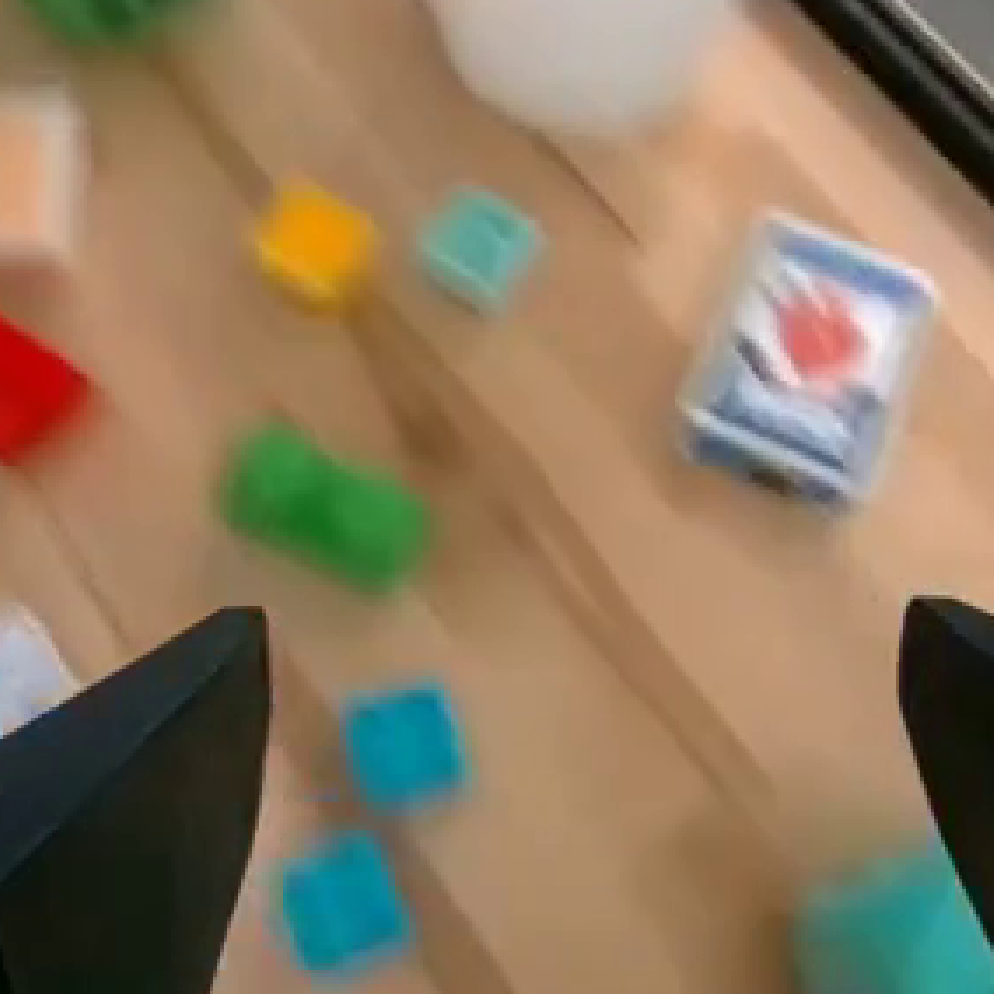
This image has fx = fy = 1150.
Question: Give the 3D coordinates of the teal die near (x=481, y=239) relative to the camera origin, in cm, with the axis convention x forward, y right, z down.
Answer: (40.2, -0.7, -8.2)

